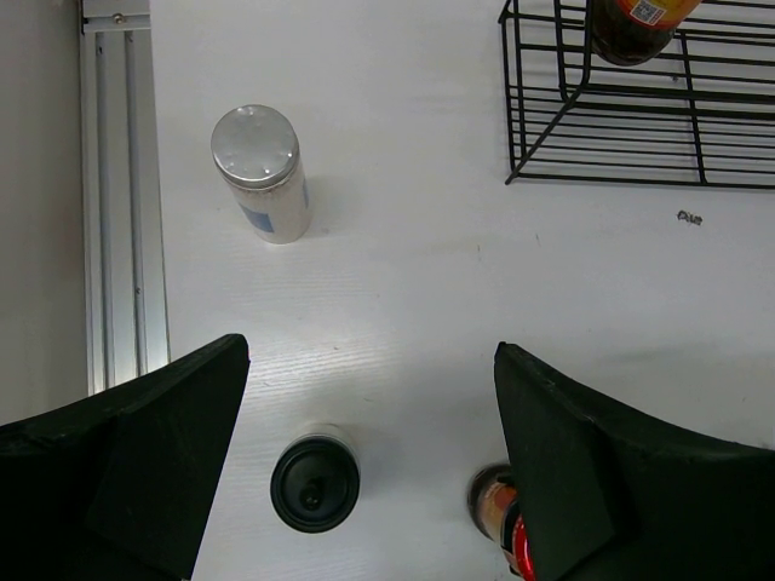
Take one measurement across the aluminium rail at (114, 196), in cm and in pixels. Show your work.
True size ≈ 7.8 cm
Opposite edges: (83, 197), (159, 195)
Apparent size = √((159 − 83)² + (197 − 195)²) = 76 px
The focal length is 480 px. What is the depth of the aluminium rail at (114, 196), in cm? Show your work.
Depth = focal length × true size ÷ apparent size = 480 × 7.8 ÷ 76 = 49.3 cm
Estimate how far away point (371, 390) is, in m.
0.445
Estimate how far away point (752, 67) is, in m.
0.546
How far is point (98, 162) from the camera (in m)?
0.478
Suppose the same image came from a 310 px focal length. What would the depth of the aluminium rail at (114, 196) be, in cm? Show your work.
Depth = focal length × true size ÷ apparent size = 310 × 7.8 ÷ 76 = 31.8 cm
